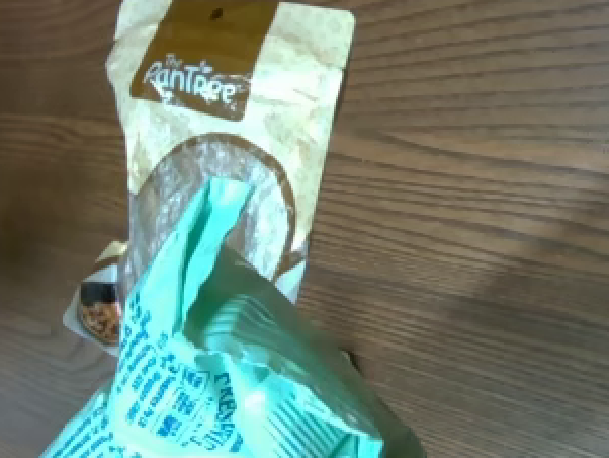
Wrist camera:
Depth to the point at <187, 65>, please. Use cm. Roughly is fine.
Roughly 35 cm from the viewpoint.
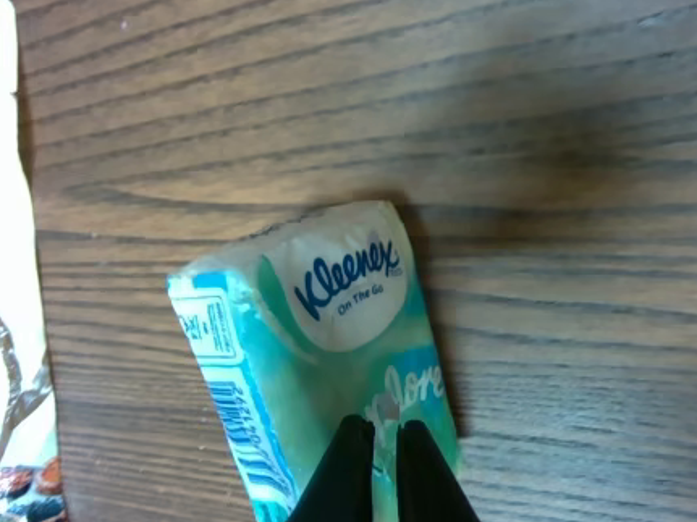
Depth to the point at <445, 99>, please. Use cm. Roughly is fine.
Roughly 12 cm from the viewpoint.
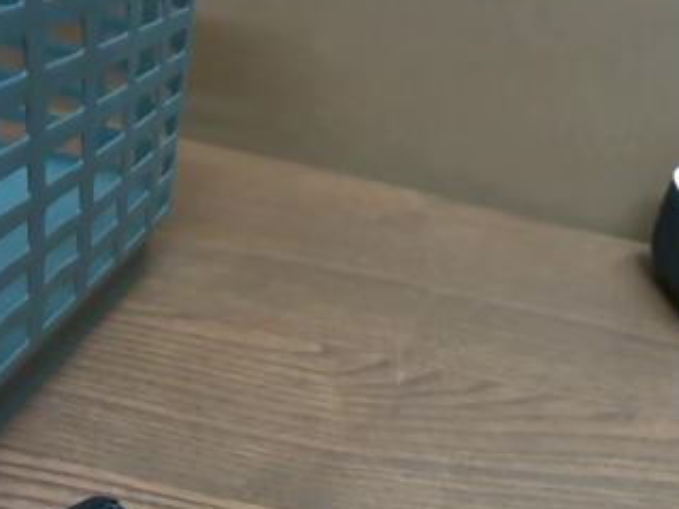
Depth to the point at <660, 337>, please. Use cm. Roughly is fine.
Roughly 46 cm from the viewpoint.
